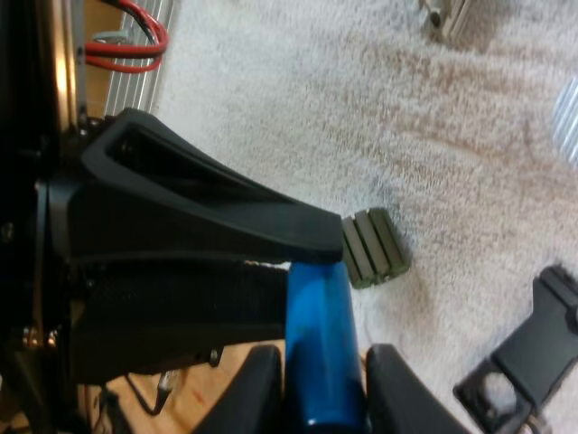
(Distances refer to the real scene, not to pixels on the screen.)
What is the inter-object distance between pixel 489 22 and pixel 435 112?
5.9cm

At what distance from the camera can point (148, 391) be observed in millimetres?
597

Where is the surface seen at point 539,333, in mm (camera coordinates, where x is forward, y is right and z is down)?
(289, 127, 56)

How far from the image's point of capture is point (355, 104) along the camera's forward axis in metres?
0.39

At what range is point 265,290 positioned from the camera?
0.560ft

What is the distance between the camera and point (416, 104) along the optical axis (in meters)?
0.36

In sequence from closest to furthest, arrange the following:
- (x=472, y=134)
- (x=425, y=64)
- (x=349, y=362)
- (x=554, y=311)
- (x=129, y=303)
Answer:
(x=349, y=362) < (x=129, y=303) < (x=554, y=311) < (x=472, y=134) < (x=425, y=64)

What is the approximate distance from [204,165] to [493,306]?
0.21 metres

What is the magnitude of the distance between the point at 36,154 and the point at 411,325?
27.1cm

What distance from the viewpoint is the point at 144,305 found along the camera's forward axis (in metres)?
0.16

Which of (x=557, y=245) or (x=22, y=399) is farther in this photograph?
(x=557, y=245)

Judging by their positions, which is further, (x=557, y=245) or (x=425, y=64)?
(x=425, y=64)

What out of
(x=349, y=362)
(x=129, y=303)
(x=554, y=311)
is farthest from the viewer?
(x=554, y=311)

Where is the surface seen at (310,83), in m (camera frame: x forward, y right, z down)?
(0.425, 0.011, -0.110)

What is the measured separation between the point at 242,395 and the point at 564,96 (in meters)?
0.24

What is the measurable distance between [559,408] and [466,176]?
137mm

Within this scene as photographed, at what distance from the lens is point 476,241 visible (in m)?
0.33

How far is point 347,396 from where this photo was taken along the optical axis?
98 millimetres

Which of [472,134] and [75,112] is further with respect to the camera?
[472,134]

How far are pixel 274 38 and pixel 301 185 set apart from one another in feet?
0.41

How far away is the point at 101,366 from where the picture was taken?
0.16 metres

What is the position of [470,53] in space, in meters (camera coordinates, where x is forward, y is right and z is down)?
(0.328, 0.104, -0.102)

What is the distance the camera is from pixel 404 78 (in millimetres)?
363
